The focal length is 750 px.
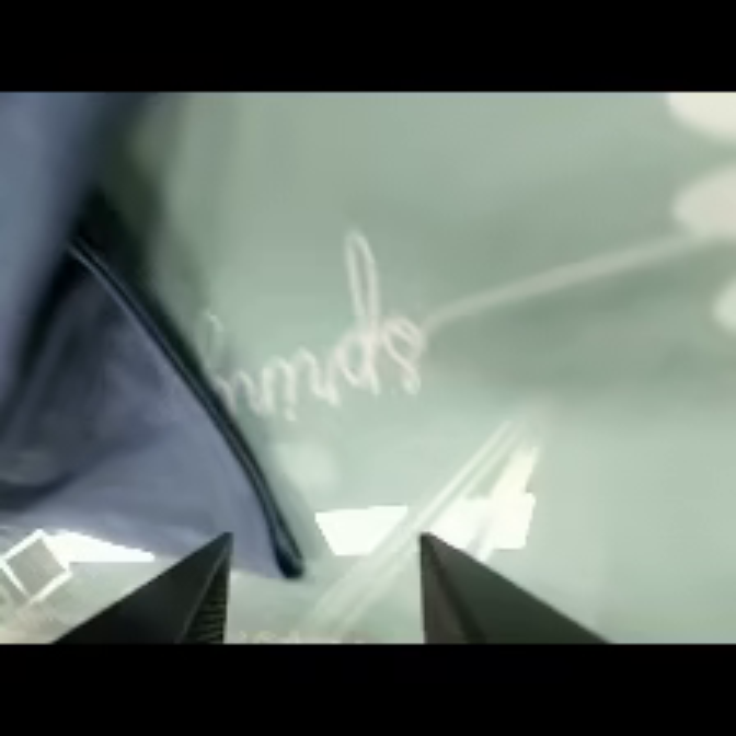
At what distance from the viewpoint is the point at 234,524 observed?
1.004ft

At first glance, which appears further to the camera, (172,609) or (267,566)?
(267,566)

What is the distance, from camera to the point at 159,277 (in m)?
0.256

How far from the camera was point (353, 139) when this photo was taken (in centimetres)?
18.4

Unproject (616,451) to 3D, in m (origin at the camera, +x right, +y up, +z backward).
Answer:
(0.073, -0.011, -0.186)

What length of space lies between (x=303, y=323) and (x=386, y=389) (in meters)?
0.032

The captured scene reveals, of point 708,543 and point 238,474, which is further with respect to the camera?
point 238,474

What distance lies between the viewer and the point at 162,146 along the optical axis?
22.4cm

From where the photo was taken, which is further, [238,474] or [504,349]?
[238,474]

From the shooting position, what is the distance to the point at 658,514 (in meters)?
0.188

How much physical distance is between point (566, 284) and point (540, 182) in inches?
0.94

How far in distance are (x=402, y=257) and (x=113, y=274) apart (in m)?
0.120

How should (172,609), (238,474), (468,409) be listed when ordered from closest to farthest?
1. (172,609)
2. (468,409)
3. (238,474)

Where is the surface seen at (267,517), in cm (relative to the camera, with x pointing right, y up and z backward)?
(-2.0, -4.2, -29.0)

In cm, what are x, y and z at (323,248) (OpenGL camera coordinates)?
(0.1, 4.4, -20.7)

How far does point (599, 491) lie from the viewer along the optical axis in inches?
7.68

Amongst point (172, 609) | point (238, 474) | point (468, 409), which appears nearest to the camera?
point (172, 609)

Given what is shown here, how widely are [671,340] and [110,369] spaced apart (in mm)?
208

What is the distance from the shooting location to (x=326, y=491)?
263 mm

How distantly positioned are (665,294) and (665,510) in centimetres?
5.8

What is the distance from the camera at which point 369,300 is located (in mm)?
207

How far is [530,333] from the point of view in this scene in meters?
0.183

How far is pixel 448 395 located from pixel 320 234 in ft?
0.185
